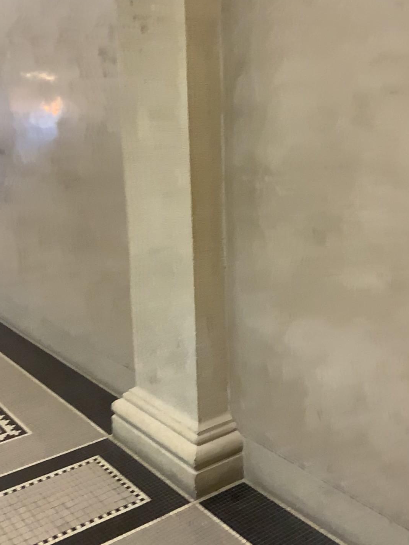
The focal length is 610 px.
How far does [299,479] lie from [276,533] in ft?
0.74

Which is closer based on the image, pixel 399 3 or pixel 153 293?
pixel 399 3

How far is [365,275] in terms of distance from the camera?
2.07 m

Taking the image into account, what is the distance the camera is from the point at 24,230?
14.8 feet

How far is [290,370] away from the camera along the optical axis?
244 cm

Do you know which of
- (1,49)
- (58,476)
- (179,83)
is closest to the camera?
(179,83)

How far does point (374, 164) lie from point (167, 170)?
37.0 inches

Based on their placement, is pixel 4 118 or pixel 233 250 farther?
pixel 4 118

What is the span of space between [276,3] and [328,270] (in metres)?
0.98

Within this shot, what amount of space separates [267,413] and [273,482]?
30 centimetres

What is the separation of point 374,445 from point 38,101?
2986 millimetres

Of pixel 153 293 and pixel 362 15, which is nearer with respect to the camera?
pixel 362 15

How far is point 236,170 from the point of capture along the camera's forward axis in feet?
8.23

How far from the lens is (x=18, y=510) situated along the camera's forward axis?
2602mm

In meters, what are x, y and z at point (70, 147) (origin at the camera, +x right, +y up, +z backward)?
(-0.81, 0.76, -3.67)

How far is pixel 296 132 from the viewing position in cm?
221

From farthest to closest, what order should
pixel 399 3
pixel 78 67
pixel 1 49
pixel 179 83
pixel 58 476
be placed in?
pixel 1 49
pixel 78 67
pixel 58 476
pixel 179 83
pixel 399 3

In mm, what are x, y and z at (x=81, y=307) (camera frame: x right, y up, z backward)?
(-781, -222, -3889)

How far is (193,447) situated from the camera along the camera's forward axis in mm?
2679

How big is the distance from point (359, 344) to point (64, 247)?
7.75 ft

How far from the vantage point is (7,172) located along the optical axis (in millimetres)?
4581

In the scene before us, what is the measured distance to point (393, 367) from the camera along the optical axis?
2.03 meters

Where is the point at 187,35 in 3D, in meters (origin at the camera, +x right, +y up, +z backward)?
(-0.07, 0.92, -2.36)
